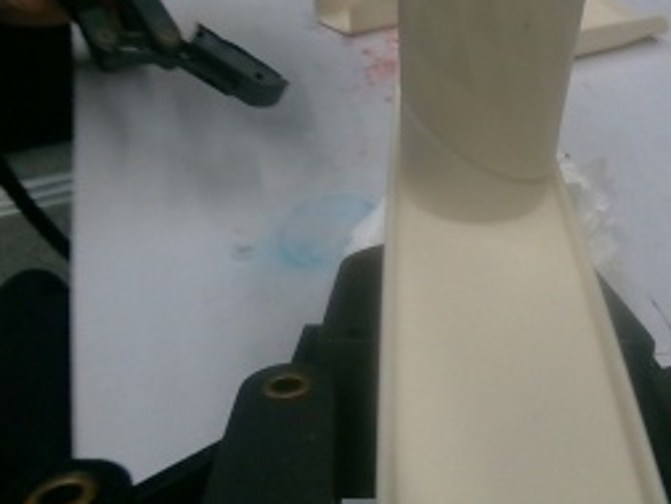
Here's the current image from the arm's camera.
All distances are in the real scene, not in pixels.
range the spot at (x=391, y=391) to the spot at (x=139, y=351): 163 mm.
the spot at (x=210, y=99)–the spot at (x=49, y=192) distance: 1111 mm.
depth margin the spot at (x=210, y=99) over the spot at (x=139, y=351): 102 mm.
more distant of the spot at (x=49, y=192) / the spot at (x=637, y=152): The spot at (x=49, y=192).
